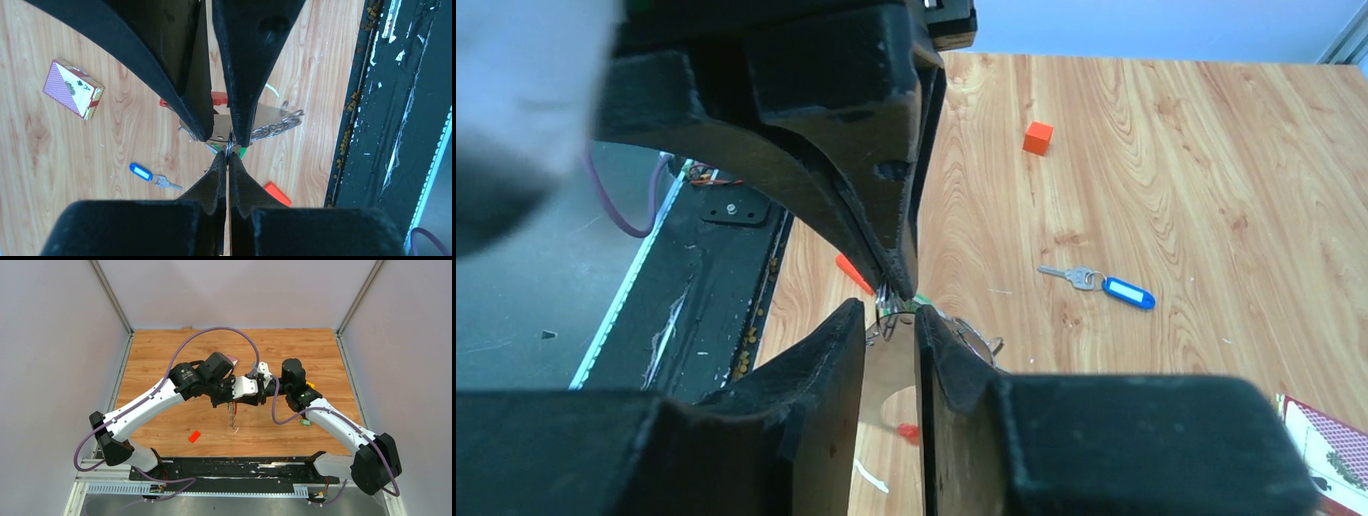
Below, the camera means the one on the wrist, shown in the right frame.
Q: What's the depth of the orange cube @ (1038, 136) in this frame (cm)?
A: roughly 52 centimeters
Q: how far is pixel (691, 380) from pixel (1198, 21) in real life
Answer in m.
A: roughly 0.79 meters
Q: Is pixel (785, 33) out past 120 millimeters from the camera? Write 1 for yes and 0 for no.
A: 0
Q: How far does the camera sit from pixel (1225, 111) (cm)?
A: roughly 58 centimeters
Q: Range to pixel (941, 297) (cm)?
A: roughly 43 centimeters
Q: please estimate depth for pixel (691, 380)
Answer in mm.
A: roughly 388 millimeters
